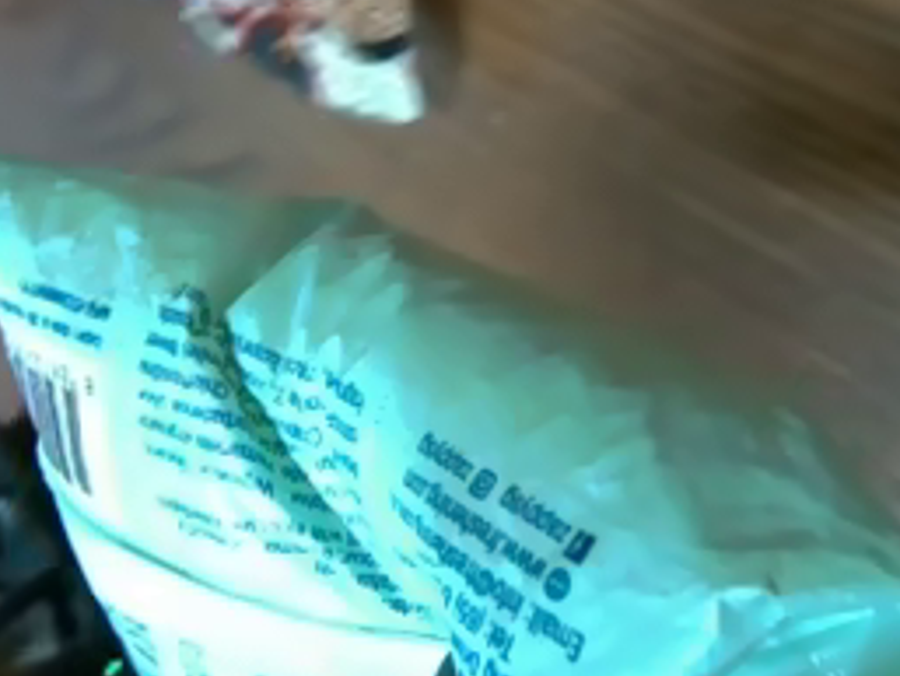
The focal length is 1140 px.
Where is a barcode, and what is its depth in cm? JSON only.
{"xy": [47, 387], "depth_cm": 11.7}
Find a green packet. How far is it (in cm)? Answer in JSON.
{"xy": [390, 474], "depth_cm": 8.8}
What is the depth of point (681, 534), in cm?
7.5
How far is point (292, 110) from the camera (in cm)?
26.6
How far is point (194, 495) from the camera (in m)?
0.109
